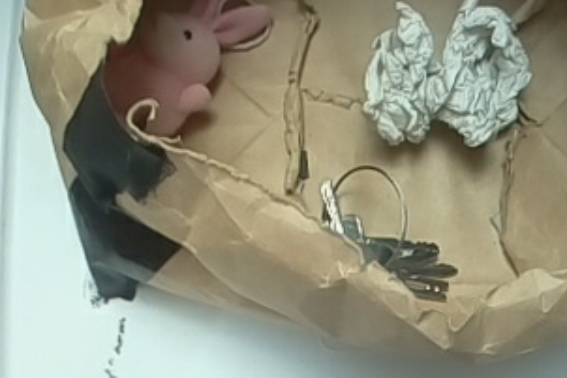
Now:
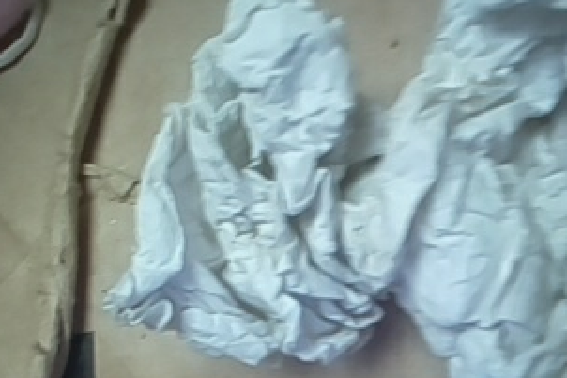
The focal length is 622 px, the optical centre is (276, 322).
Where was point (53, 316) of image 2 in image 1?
[297, 140]
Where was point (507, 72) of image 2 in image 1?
[471, 45]
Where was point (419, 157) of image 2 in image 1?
[456, 63]
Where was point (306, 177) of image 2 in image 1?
[420, 71]
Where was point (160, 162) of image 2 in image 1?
[375, 67]
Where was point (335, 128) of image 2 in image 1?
[428, 58]
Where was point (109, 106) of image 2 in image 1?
[305, 64]
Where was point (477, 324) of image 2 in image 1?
[470, 112]
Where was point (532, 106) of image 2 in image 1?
[477, 55]
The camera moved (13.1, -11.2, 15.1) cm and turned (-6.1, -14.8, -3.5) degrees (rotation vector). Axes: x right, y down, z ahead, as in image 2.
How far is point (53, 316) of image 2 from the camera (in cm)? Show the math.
In image 1: (297, 140)
Lens distortion: small
Without the rotation = (297, 140) rotated by (6.1, 14.8, 3.5) degrees = (482, 62)
Disparity in x = 482 - 53 = 429 px
Pixels from centre = 482 - 276 = 206 px
Depth = (focal length * move right - pixels from centre * move ahead) / disparity = (622 * 13.1 - 206 * 15.1) / 429 = (8148.2 - 3110.6) / 429 = 5037.6 / 429 = 11.7 cm
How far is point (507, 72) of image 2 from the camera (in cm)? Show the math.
In image 1: (471, 45)
Lens distortion: small
Without the rotation = (471, 45) rotated by (6.1, 14.8, 3.5) degrees = (711, -64)
Disparity in x = 711 - 507 = 204 px
Pixels from centre = 711 - 276 = 435 px
Depth = (focal length * move right - pixels from centre * move ahead) / disparity = (622 * 13.1 - 435 * 15.1) / 204 = (8148.2 - 6568.5) / 204 = 1579.7 / 204 = 7.7 cm
